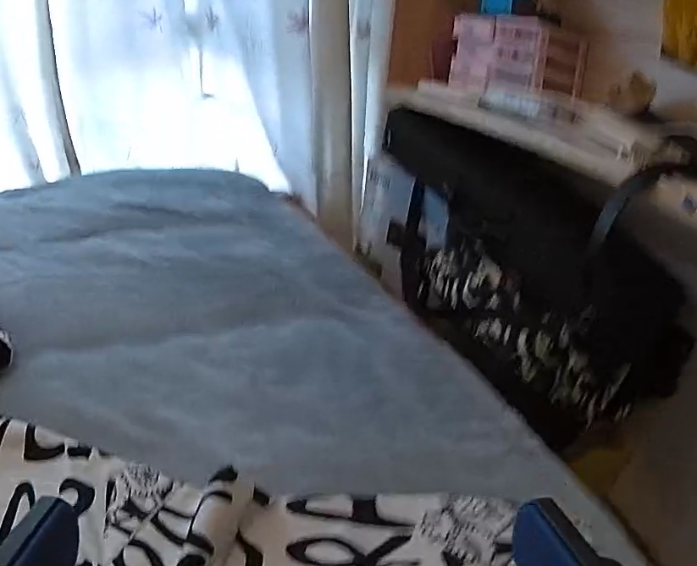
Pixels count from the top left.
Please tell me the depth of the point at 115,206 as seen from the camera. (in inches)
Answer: 38.5 in
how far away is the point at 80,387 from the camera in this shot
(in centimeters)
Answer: 52.4 cm
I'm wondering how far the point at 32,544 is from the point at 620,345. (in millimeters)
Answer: 916 mm
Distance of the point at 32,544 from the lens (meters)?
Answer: 0.075 m
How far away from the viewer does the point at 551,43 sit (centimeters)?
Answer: 95.8 cm
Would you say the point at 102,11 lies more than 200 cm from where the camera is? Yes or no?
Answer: No
